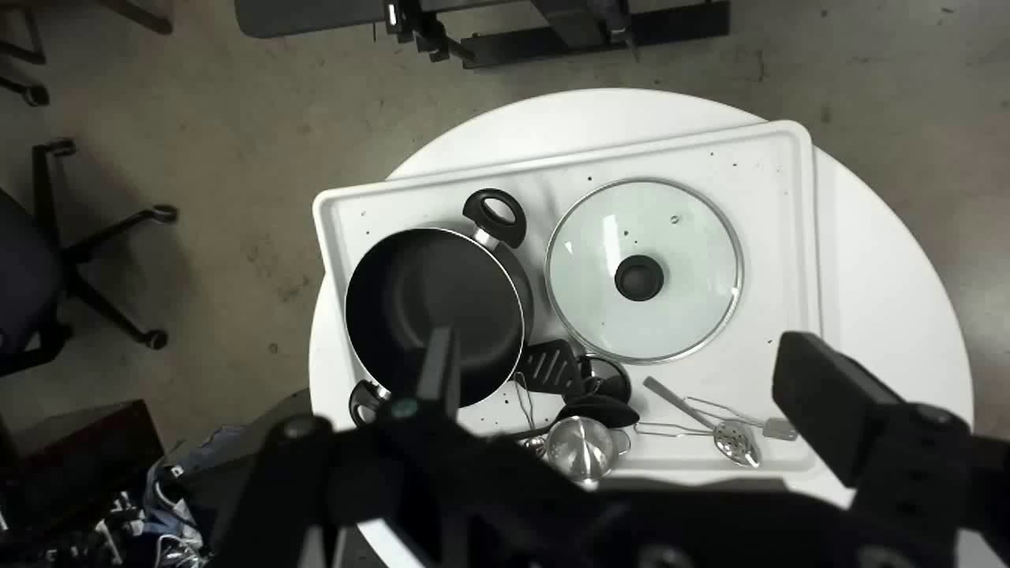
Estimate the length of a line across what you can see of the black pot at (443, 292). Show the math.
Physical size: about 26.5 cm
Edge pixels: (357, 357), (524, 273)
Apparent size = sqrt((524 - 357)^2 + (357 - 273)^2) = 187 px
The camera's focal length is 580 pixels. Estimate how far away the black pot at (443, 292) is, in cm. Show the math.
Depth = focal length * physical size / apparent size = 580 * 26.5 / 187 = 82.2 cm
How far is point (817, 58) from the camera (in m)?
1.284
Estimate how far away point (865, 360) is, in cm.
70.5
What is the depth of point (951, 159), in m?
1.268
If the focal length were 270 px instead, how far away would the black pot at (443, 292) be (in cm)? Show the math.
Depth = focal length * physical size / apparent size = 270 * 26.5 / 187 = 38.3 cm
